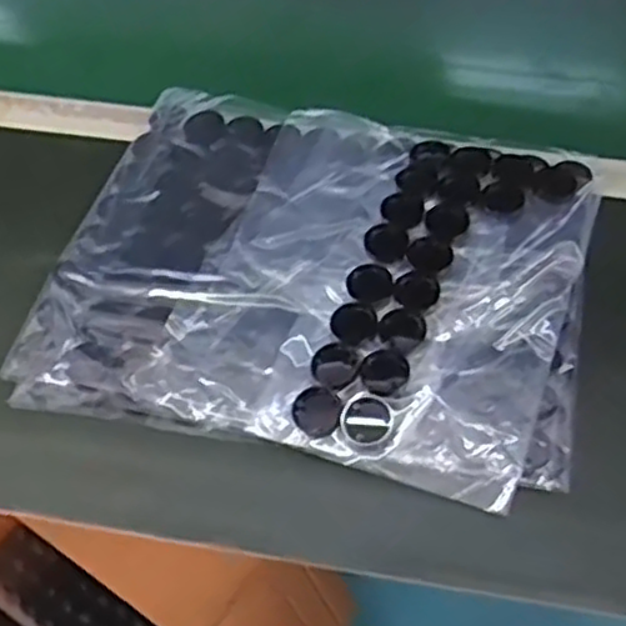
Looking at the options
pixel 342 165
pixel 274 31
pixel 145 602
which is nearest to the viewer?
pixel 342 165

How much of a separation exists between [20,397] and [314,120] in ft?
0.95

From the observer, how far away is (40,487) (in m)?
0.51

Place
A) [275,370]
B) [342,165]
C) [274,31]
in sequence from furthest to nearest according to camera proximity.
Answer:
[274,31] > [342,165] > [275,370]

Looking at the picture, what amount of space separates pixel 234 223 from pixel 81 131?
0.17 m

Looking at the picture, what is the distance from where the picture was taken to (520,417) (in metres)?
0.48

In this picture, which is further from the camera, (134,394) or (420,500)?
(134,394)

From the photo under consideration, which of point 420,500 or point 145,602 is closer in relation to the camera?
point 420,500

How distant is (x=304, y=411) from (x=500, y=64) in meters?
0.78

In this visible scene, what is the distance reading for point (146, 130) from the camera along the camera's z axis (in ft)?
2.18

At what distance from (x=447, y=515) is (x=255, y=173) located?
290mm

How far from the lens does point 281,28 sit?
39.53 inches

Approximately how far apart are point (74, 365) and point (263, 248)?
144 mm

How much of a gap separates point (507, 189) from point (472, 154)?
4.5 centimetres

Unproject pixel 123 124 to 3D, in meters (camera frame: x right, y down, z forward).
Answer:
(-0.150, -0.150, 0.675)

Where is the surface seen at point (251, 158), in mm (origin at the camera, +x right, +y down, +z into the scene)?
(-45, -117, 627)

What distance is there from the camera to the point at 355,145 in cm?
61.2

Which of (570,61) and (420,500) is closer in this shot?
(420,500)

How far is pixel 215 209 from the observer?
596 millimetres

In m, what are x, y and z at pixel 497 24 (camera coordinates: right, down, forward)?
(0.237, -0.370, 1.040)

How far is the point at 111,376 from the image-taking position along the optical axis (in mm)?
530

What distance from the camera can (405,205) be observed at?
560 mm

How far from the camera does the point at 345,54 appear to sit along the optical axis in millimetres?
975
